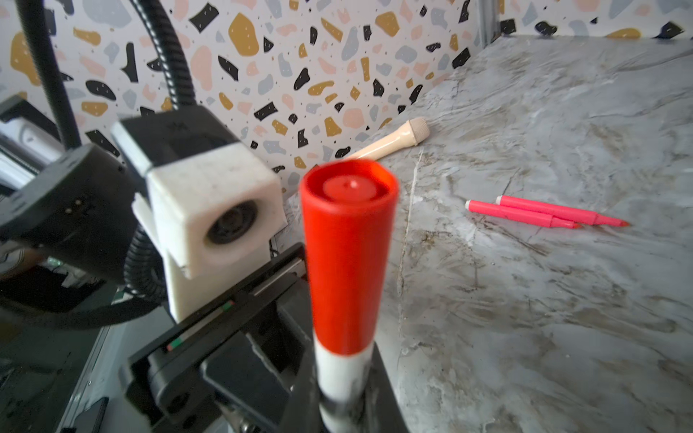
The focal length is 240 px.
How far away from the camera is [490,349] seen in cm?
25.2

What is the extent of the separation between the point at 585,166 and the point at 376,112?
45.3cm

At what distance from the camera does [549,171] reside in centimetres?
33.6

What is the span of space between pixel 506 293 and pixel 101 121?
0.735m

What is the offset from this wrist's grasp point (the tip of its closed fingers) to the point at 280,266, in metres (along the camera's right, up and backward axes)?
(-0.036, 0.022, -0.048)

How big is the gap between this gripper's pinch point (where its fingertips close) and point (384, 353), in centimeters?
23.7

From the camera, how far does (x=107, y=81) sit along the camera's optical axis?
451 millimetres

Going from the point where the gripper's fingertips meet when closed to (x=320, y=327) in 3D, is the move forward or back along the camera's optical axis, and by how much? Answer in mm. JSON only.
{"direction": "back", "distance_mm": 41}

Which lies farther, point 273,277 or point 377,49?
point 377,49

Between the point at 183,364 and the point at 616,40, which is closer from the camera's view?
the point at 183,364

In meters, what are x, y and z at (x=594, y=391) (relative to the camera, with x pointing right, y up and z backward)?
(0.213, -0.138, -0.204)

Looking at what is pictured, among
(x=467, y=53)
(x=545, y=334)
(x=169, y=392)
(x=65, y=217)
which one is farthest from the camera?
(x=467, y=53)

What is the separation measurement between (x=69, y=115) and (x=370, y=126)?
602 millimetres

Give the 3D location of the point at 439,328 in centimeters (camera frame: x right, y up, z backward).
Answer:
(11.6, -12.4, -28.6)

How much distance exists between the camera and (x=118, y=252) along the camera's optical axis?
0.134 meters

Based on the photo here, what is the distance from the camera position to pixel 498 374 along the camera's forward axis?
238mm

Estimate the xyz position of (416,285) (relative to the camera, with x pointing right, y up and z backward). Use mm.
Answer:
(102, -89, -330)

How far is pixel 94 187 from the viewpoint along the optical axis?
0.396 feet

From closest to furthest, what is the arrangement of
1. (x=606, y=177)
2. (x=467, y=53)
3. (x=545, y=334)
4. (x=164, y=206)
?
(x=164, y=206), (x=545, y=334), (x=606, y=177), (x=467, y=53)

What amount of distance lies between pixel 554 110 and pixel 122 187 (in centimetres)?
55.0

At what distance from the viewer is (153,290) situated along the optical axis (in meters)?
0.124

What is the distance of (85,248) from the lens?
12.5 centimetres

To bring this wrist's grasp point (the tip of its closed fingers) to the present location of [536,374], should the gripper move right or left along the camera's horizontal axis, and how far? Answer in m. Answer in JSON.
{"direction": "right", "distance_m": 0.181}

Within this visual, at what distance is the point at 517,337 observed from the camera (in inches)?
9.76

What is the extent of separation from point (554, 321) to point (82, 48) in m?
0.777

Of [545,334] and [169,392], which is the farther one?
[545,334]

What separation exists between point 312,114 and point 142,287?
555 millimetres
